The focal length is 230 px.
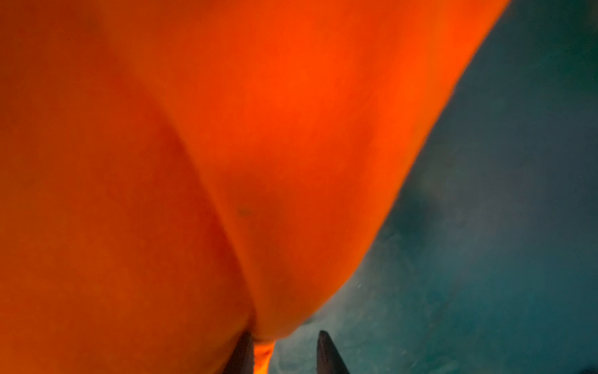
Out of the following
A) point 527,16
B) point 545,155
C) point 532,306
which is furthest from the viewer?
point 532,306

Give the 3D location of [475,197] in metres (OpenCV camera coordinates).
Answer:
(0.075, 0.004, 0.105)

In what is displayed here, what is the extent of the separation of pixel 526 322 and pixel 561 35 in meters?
0.137

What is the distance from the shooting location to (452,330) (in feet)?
0.422

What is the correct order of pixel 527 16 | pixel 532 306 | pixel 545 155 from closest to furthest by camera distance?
1. pixel 527 16
2. pixel 545 155
3. pixel 532 306

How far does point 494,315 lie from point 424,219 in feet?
0.260

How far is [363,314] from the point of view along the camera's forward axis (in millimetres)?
112

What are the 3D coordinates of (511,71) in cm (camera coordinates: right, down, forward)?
(7.8, -3.9, 9.1)

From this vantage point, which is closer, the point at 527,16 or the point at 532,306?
the point at 527,16

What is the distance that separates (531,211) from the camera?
0.375 ft

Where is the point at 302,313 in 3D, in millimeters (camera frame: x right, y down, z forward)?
(1, 52, 103)

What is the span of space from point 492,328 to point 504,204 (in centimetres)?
7.3

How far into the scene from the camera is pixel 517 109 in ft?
0.316

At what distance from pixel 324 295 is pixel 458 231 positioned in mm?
66

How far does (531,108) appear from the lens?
3.84 inches

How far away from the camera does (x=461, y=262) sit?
0.115 metres

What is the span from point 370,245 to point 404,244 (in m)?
0.016

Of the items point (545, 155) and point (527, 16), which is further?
point (545, 155)

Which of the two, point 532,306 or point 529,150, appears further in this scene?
point 532,306

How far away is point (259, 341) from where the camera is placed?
3.99 inches

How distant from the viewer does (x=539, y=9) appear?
0.282ft

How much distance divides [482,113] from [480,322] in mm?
106

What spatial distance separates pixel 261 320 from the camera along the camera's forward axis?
9.8cm
